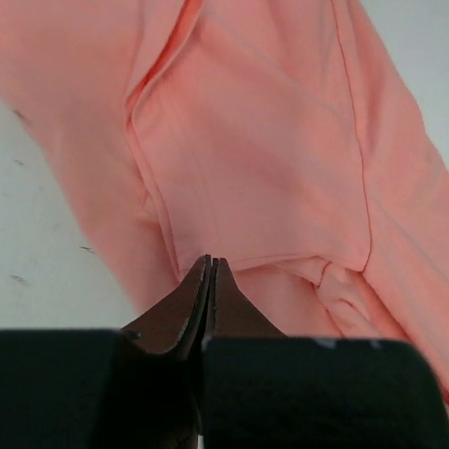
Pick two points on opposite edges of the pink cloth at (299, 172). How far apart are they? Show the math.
Physical size: about 19.9 cm
Opposite edges: (125, 290), (412, 97)
Size in pixels = sqrt((412 - 125)^2 + (290 - 97)^2) = 346 px
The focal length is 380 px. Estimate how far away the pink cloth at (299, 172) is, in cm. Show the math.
Depth = focal length * physical size / size in pixels = 380 * 19.9 / 346 = 21.9 cm
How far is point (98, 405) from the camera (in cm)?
3.1
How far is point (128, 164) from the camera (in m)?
0.198
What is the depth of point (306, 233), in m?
0.200
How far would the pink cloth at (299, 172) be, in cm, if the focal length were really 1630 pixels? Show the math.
Depth = focal length * physical size / size in pixels = 1630 * 19.9 / 346 = 93.7 cm
